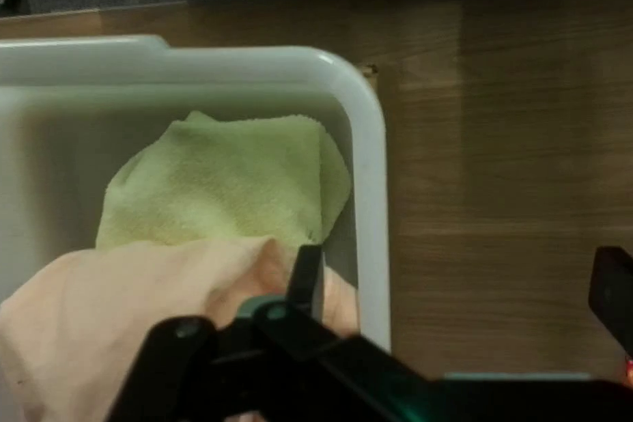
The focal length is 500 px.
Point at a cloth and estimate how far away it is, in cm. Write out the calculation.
Location: (76, 319)
Edge pixels: (13, 394), (217, 239)
Apparent span = √((217 - 13)² + (394 - 239)²) = 256 px
Real span ≈ 12.2 cm
Distance from the camera = focal length · real span / apparent span = 500 · 12.2 / 256 = 23.8 cm
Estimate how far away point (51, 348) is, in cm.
23.1
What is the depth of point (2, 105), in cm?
30.7
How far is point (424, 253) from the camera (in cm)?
34.3
